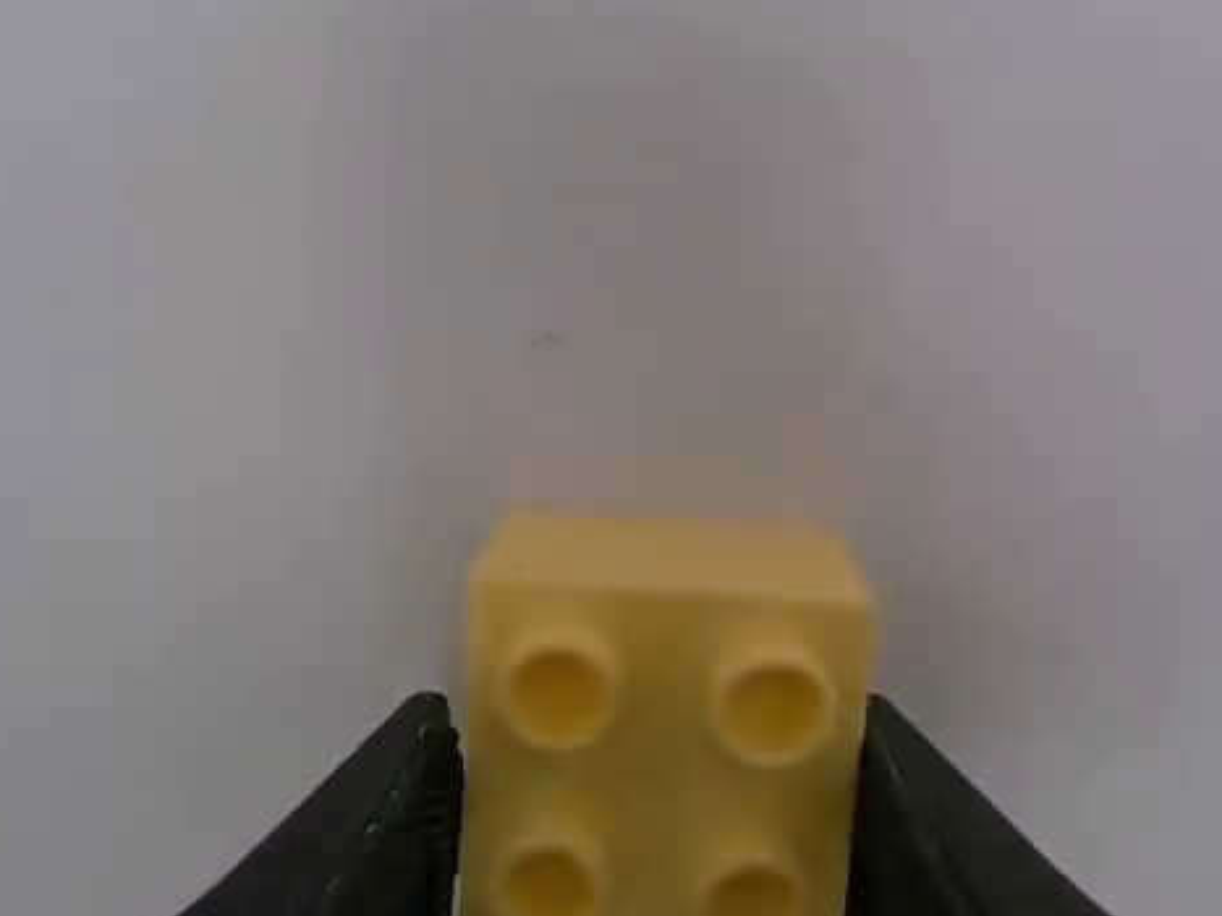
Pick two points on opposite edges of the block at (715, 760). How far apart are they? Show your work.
Physical size ≈ 3.1 cm
Endpoints: (468, 754), (858, 764)
Apparent size = √((858 - 468)² + (764 - 754)²) = 390 px
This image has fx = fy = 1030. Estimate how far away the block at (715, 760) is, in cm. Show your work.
Distance from the camera = focal length × physical size / apparent size = 1030 × 3.1 / 390 = 8.2 cm
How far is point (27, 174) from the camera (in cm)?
9.7
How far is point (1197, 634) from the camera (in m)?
0.099
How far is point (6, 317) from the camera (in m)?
0.099
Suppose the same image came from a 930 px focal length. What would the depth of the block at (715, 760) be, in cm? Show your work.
Distance from the camera = focal length × physical size / apparent size = 930 × 3.1 / 390 = 7.4 cm
